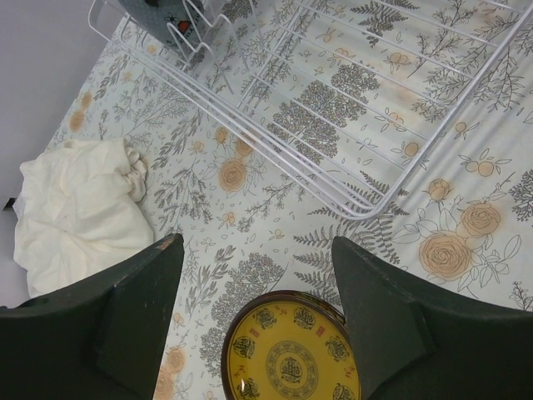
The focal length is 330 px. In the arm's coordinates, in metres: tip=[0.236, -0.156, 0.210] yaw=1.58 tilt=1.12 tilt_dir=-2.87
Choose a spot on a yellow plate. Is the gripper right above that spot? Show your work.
Yellow plate: at (287, 352)
Going straight down, the gripper lands at: (349, 253)
Gap right in the picture ~ -0.063 m
Gap up in the picture ~ -0.097 m
Picture right, in the arm's axes = (cos(yaw), sin(yaw)) = (cos(1.58), sin(1.58)) = (-0.009, 1.000)
Picture up, in the arm's axes = (-sin(yaw), cos(yaw)) = (-1.000, -0.009)
Move = gap right * picture right + gap up * picture up = -0.063 * (-0.009, 1.000) + (-0.097) * (-1.000, -0.009) = (0.098, -0.062) m
Goal = tip + move = (0.236, -0.156) + (0.098, -0.062) = (0.334, -0.218) m
Length of the move = sqrt(0.098**2 + (-0.062)**2) = 0.116 m
Lined up (within 0.02 m)? 0.116 >= 0.02, so no
